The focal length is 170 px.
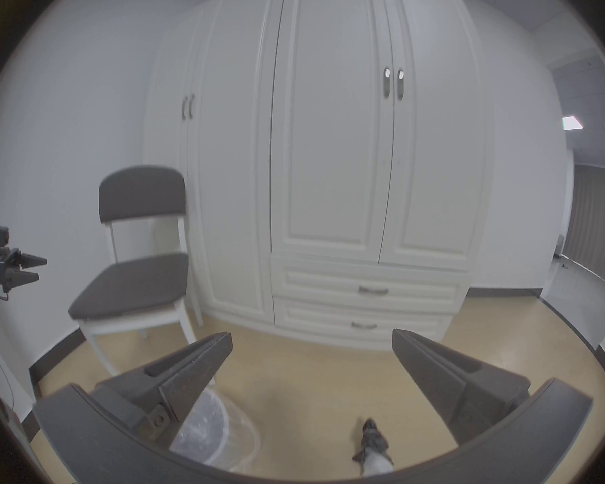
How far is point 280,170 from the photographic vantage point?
56.8cm

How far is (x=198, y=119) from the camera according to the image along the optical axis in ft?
1.871

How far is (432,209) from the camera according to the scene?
0.485 meters

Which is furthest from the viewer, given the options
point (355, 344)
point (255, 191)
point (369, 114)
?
point (355, 344)

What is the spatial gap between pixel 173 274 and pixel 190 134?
572mm

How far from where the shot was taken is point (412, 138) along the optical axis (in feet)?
1.442

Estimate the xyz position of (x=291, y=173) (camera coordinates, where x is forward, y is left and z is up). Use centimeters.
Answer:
(56.3, 3.6, 22.8)

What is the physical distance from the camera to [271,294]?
2.375 feet

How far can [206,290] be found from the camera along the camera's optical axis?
81.9 cm

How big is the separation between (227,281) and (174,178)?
500 millimetres

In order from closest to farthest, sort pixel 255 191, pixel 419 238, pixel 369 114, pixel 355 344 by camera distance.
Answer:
pixel 369 114 → pixel 419 238 → pixel 255 191 → pixel 355 344

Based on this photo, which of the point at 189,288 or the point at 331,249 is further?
the point at 189,288

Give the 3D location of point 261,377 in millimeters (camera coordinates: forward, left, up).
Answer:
(574, 169, -536)

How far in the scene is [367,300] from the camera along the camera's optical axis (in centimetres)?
61.3

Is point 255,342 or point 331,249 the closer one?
point 331,249

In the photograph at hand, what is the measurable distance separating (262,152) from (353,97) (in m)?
0.352

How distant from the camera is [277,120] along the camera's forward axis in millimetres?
518

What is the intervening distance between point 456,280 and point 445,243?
0.516 ft

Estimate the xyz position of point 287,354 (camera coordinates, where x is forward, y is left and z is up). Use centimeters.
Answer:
(69.5, 7.1, -50.2)

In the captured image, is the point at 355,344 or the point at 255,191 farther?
the point at 355,344

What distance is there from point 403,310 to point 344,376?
14.06 inches

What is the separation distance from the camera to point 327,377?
584mm

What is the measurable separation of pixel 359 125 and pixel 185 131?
70.1 centimetres
